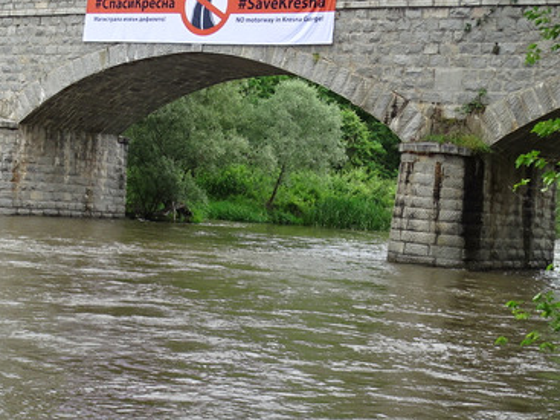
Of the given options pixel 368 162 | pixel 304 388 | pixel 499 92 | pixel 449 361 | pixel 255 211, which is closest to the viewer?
pixel 304 388

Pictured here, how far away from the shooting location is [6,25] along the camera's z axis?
21.7m

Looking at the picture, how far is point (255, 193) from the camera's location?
113ft

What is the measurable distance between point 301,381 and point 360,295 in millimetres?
5469

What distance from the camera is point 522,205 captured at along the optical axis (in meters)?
19.4

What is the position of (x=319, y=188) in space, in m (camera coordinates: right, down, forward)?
(1.35, -0.76, 35.16)

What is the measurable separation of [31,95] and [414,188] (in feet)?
30.2

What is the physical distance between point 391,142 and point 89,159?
1058 inches

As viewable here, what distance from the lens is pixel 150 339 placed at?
23.5 ft

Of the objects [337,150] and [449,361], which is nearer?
[449,361]

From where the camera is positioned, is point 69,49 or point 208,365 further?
point 69,49

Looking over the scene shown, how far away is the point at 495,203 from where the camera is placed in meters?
17.7

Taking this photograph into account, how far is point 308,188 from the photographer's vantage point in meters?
35.2

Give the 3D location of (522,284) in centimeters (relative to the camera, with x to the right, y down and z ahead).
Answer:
(358, 110, 1527)

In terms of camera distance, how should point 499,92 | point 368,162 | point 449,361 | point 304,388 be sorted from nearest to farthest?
point 304,388, point 449,361, point 499,92, point 368,162

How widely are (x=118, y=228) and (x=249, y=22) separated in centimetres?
572

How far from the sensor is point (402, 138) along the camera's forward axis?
17619 mm

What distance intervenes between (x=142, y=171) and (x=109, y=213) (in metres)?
2.00

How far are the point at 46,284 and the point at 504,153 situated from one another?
1033 cm

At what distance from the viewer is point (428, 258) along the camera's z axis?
16.8 m

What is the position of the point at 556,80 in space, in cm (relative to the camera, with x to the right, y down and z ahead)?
(432, -206, 1613)

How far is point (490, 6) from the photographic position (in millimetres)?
16476
